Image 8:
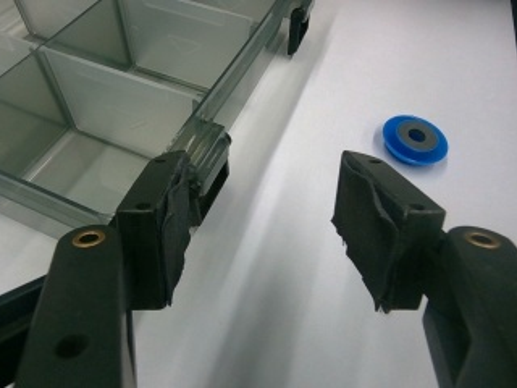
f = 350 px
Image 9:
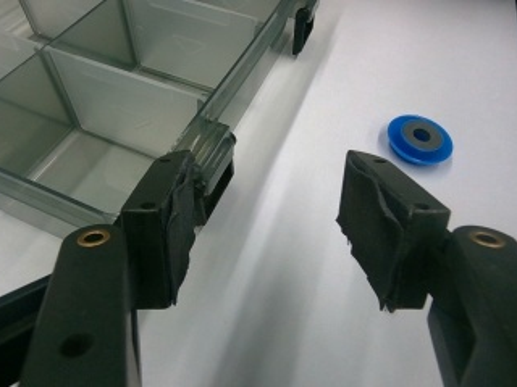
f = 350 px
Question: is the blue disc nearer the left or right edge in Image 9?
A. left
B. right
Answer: B. right

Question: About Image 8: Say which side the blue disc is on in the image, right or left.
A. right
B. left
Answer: A. right

